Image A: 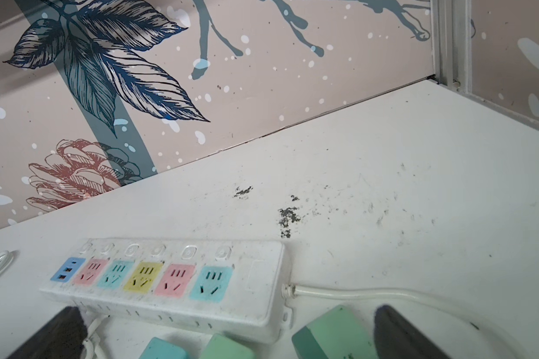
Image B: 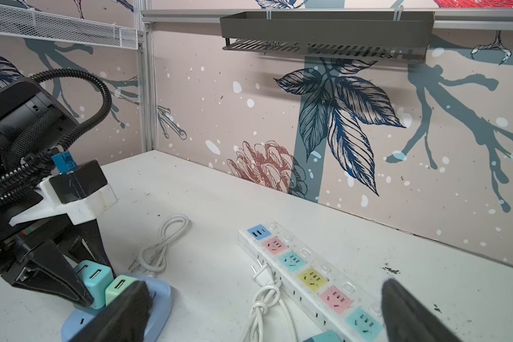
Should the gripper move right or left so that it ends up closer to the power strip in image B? right
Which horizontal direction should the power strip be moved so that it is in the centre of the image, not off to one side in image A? right
